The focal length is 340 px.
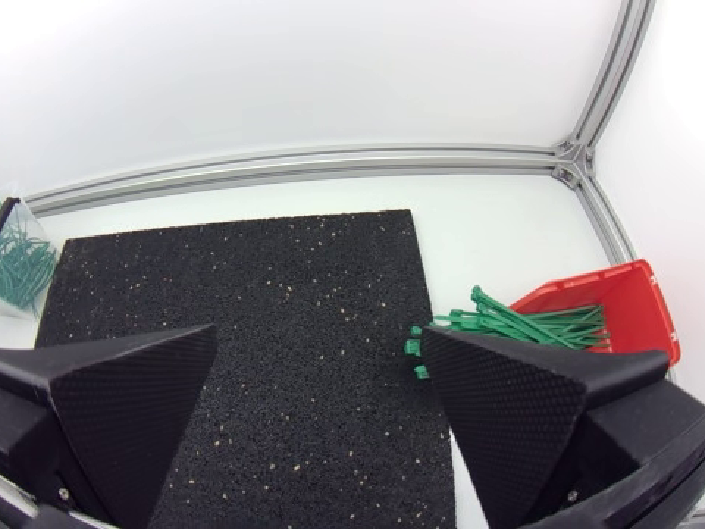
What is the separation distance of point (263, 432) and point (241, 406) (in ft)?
0.13

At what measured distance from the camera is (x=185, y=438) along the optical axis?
307 millimetres

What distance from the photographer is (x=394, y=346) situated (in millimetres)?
376

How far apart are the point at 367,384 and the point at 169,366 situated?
0.30 meters

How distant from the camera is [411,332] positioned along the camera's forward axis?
0.38m

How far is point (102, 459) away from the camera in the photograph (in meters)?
0.05

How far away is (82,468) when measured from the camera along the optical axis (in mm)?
42

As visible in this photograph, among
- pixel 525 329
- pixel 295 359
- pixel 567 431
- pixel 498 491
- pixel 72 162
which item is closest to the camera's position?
pixel 567 431

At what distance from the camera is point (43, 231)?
0.38 m

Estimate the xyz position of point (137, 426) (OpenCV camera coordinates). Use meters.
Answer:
(-0.053, 0.043, 0.065)

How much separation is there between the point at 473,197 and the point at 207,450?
518mm

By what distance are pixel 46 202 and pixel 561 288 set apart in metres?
0.87

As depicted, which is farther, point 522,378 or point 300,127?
point 300,127

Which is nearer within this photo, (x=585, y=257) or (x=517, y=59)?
(x=517, y=59)

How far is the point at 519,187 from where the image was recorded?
0.53m

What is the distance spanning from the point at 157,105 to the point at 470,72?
476mm

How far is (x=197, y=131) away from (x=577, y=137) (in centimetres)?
68.1

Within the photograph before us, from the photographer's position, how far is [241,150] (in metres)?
0.51

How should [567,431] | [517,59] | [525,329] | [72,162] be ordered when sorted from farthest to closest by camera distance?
1. [72,162]
2. [517,59]
3. [525,329]
4. [567,431]

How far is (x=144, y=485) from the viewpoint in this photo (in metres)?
0.06

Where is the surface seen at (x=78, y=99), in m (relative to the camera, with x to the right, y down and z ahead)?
(-0.428, -0.259, 0.345)

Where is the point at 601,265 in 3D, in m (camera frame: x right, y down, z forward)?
(0.425, 0.007, 0.453)

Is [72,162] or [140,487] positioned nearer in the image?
[140,487]
